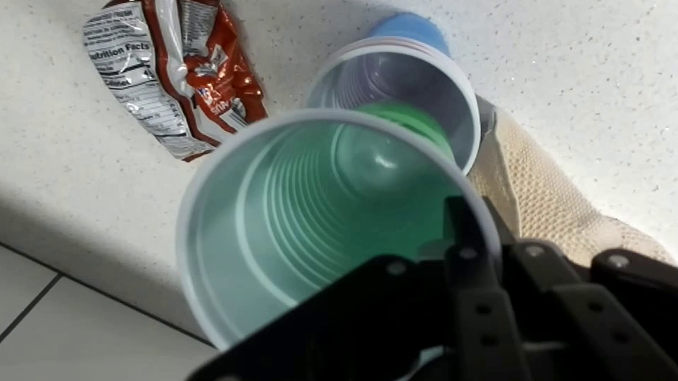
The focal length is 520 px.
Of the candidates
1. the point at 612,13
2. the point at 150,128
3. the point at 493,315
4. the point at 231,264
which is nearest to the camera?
the point at 493,315

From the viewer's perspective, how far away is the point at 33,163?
508mm

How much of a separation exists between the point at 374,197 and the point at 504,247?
0.12m

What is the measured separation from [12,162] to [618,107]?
1.747ft

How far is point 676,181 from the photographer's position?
371mm

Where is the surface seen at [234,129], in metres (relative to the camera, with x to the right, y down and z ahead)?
(-0.076, -0.045, 0.382)

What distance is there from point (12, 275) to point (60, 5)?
31.4 cm

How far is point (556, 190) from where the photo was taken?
36.5 centimetres

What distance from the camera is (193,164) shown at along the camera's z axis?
46.7 centimetres

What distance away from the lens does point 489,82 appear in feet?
1.19

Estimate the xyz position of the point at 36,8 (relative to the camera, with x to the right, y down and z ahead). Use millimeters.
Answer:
(-233, -141, 416)

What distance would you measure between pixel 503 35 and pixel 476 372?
312mm

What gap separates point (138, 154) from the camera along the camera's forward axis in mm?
473

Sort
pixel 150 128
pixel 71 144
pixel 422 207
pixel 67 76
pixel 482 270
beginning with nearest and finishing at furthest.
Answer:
pixel 482 270, pixel 422 207, pixel 150 128, pixel 67 76, pixel 71 144

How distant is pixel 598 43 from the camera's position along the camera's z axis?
33.2 cm

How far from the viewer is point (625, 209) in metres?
0.39

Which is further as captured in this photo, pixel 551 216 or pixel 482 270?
pixel 551 216

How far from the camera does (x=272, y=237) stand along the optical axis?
20.1cm

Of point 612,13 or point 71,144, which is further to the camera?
point 71,144

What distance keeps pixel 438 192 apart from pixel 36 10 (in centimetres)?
36.4

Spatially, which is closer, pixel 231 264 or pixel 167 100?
pixel 231 264

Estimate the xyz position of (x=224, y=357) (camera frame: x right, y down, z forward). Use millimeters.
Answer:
(-20, 30, 95)

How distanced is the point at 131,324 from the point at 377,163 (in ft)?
1.49
